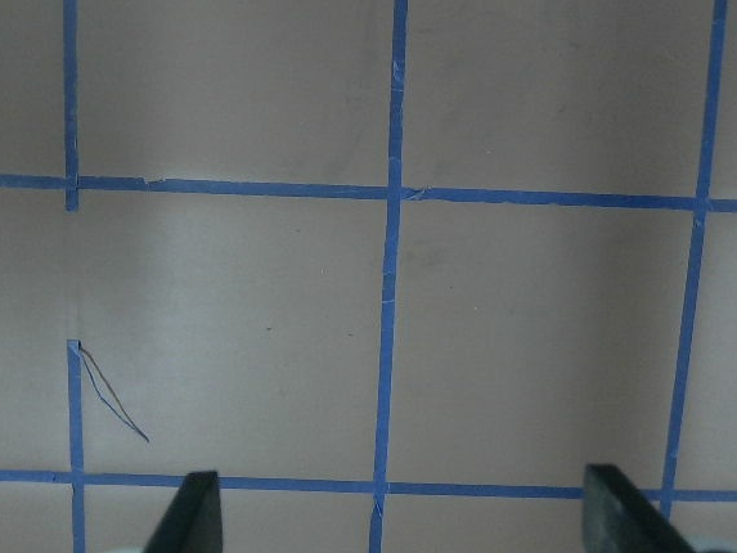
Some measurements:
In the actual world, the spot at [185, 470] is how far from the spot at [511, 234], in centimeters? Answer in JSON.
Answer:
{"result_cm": 32.3}
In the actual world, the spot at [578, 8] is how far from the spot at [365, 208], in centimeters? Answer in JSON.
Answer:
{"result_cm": 21.6}
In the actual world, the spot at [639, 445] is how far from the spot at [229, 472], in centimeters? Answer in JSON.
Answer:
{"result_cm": 33.6}
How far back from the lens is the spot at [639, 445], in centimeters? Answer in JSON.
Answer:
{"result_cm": 49.7}
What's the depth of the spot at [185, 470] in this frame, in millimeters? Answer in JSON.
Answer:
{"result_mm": 487}
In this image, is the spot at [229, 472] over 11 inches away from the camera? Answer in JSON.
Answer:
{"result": true}
